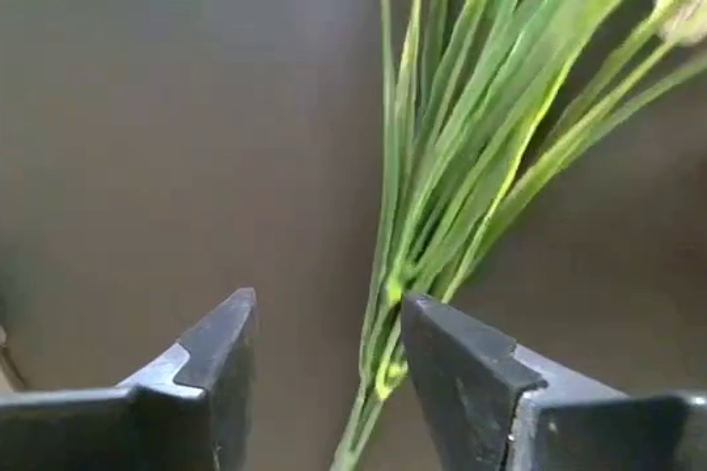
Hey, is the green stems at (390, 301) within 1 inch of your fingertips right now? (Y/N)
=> Y.
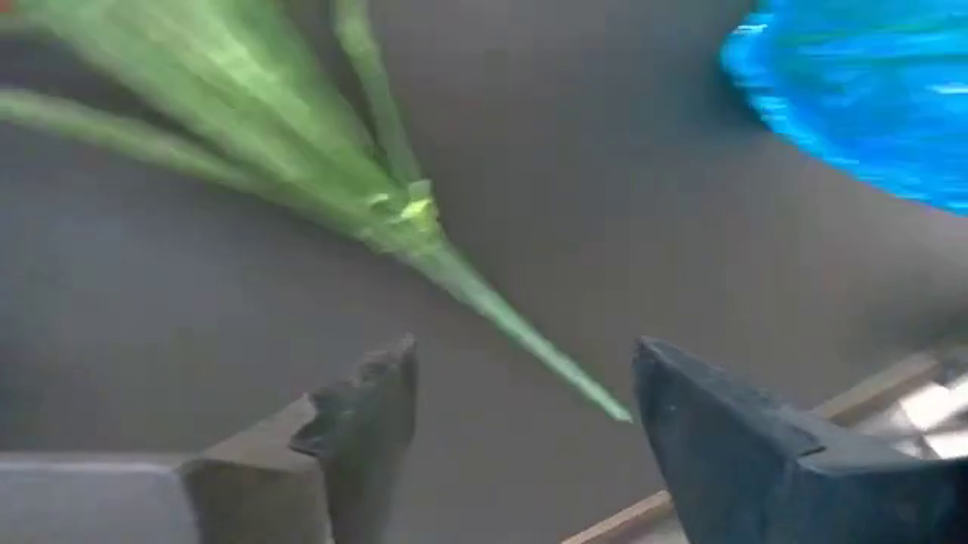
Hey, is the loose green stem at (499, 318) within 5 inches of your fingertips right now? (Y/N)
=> Y.
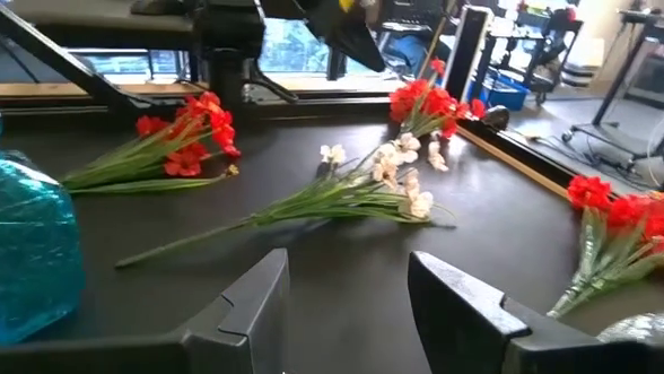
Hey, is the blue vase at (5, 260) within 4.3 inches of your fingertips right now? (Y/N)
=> N.
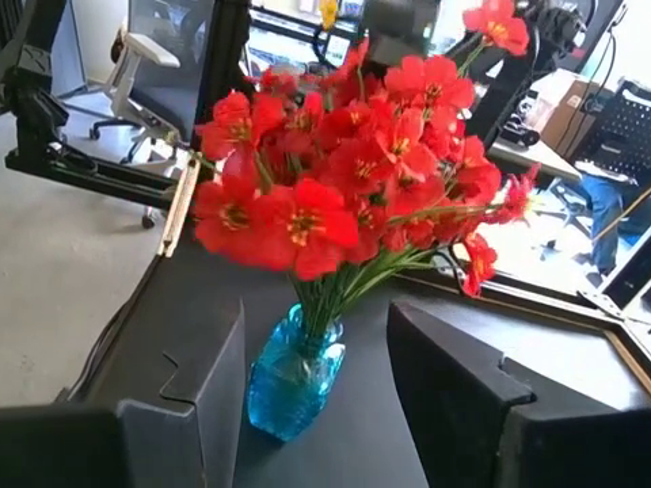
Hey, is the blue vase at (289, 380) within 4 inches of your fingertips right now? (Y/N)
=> N.
